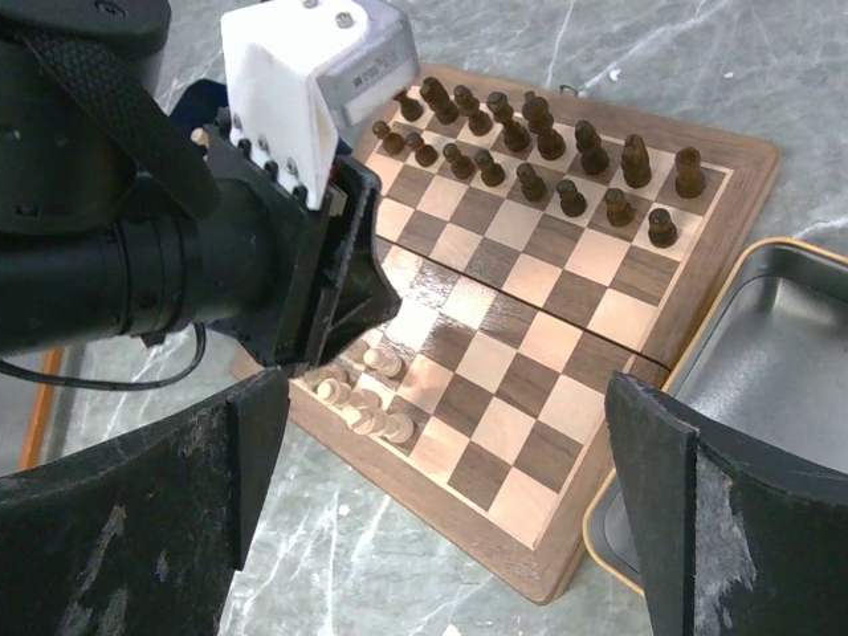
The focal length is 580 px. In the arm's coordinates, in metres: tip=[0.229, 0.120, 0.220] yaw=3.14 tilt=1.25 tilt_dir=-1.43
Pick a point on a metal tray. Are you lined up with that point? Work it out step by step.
Metal tray: pixel (830, 345)
Where the gripper would land if lowered vertically: (593, 461)
Error right in the picture ≈ 0.126 m
Error up in the picture ≈ 0.055 m
Picture right, in the arm's axes = (cos(yaw), sin(yaw)) = (cos(3.14), sin(3.14)) = (-1.000, 0.002)
Picture up, in the arm's axes = (-sin(yaw), cos(yaw)) = (-0.002, -1.000)
Move = error right · picture right + error up · picture up = 0.126 · (-1.000, 0.002) + 0.055 · (-0.002, -1.000) = (-0.126, -0.055) m
New position = tip + move = (0.229, 0.120) + (-0.126, -0.055) = (0.103, 0.065) m
Length of the move = √((-0.126)² + (-0.055)²) = 0.137 m
Lined up (within 0.02 m)? 0.137 ≥ 0.02, so no
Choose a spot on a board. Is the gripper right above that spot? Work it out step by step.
Board: pixel (549, 304)
Where the gripper would land if lowered vertically: (593, 461)
Error right in the picture ≈ -0.020 m
Error up in the picture ≈ 0.093 m
Picture right, in the arm's axes = (cos(yaw), sin(yaw)) = (cos(3.14), sin(3.14)) = (-1.000, 0.002)
Picture up, in the arm's axes = (-sin(yaw), cos(yaw)) = (-0.002, -1.000)
Move = error right · picture right + error up · picture up = -0.020 · (-1.000, 0.002) + 0.093 · (-0.002, -1.000) = (0.020, -0.093) m
New position = tip + move = (0.229, 0.120) + (0.020, -0.093) = (0.249, 0.027) m
Length of the move = √(0.020² + (-0.093)²) = 0.095 m
Lined up (within 0.02 m)? 0.095 ≥ 0.02, so no
